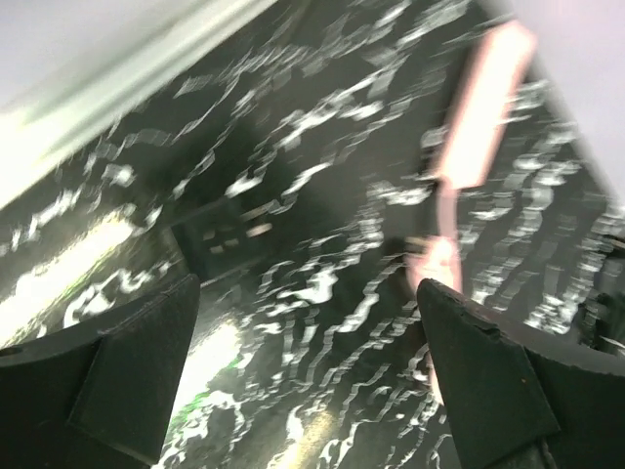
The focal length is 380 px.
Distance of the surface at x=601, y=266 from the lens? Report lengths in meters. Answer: 0.540 m
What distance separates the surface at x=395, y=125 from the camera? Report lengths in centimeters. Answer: 41.8 cm
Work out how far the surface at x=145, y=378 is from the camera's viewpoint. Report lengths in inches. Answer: 4.0 in
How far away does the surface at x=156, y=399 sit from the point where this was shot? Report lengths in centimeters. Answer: 11.1 cm
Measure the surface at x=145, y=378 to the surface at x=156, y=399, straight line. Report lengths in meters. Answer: 0.012 m
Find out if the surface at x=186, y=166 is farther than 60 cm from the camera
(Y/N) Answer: N
